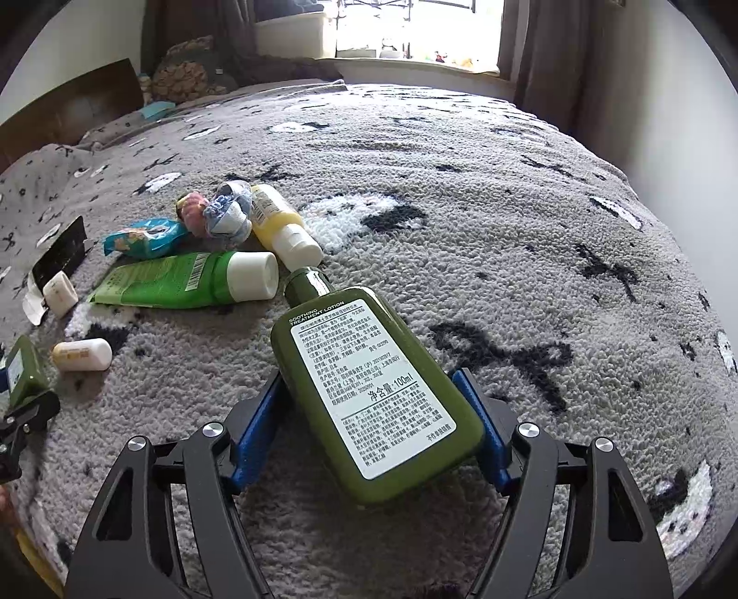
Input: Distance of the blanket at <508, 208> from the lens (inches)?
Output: About 8.7 in.
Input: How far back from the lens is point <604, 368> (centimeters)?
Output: About 11.7 cm.
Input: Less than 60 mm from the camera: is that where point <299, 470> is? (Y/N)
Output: N.
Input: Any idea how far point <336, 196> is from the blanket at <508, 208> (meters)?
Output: About 0.151 m.
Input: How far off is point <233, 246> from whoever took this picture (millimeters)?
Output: About 182 mm.
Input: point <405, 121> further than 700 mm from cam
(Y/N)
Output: N.
